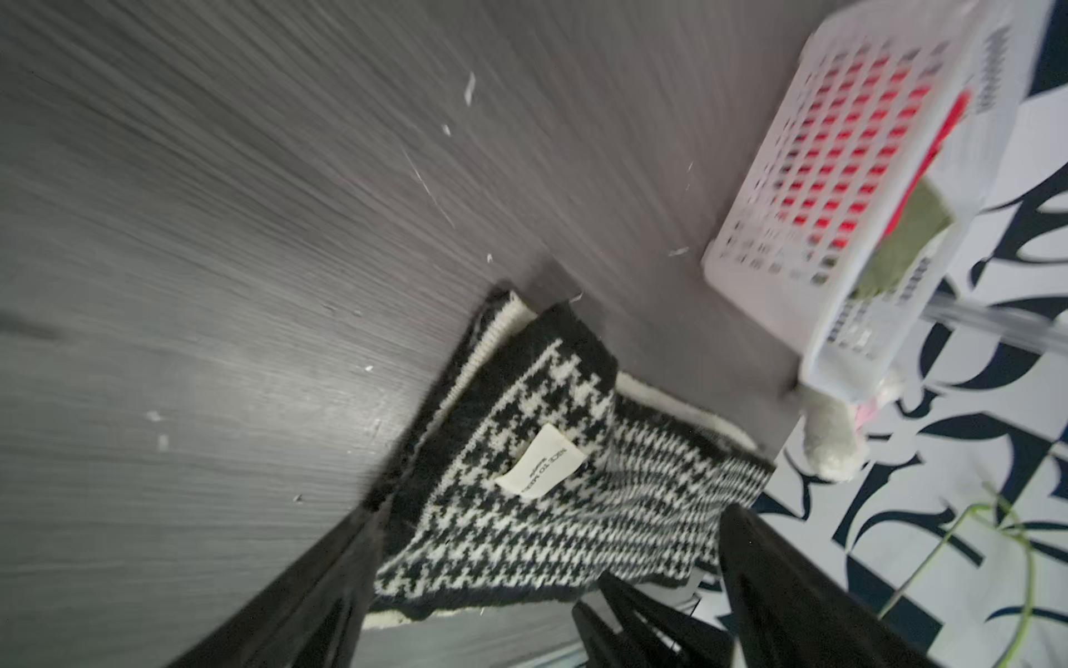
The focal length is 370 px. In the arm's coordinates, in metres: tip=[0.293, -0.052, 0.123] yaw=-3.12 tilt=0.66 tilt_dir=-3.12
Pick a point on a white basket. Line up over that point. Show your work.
White basket: at (891, 59)
Where the gripper would land: (396, 352)
Gap right in the image ≈ 0.287 m
Gap up in the image ≈ 0.118 m
Image right, in the arm's axes = (cos(yaw), sin(yaw)) = (cos(-3.12), sin(-3.12)) = (-1.000, -0.022)
Image up, in the arm's axes = (-sin(yaw), cos(yaw)) = (0.022, -1.000)
Move = gap right × image right + gap up × image up = 0.287 × (-1.000, -0.022) + 0.118 × (0.022, -1.000) = (-0.284, -0.124) m
New position = tip + move = (0.293, -0.052) + (-0.284, -0.124) = (0.009, -0.176) m
Length of the move = √((-0.284)² + (-0.124)²) = 0.310 m
Lined up already (within 0.02 m)? 0.310 ≥ 0.02, so no
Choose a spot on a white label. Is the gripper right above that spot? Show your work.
White label: at (550, 460)
Where the gripper would land: (396, 352)
Gap right in the image ≈ 0.076 m
Gap up in the image ≈ -0.095 m
Image right, in the arm's axes = (cos(yaw), sin(yaw)) = (cos(-3.12), sin(-3.12)) = (-1.000, -0.022)
Image up, in the arm's axes = (-sin(yaw), cos(yaw)) = (0.022, -1.000)
Move = gap right × image right + gap up × image up = 0.076 × (-1.000, -0.022) + (-0.095) × (0.022, -1.000) = (-0.078, 0.093) m
New position = tip + move = (0.293, -0.052) + (-0.078, 0.093) = (0.215, 0.041) m
Length of the move = √((-0.078)² + 0.093²) = 0.121 m
Lined up (within 0.02 m)? 0.121 ≥ 0.02, so no
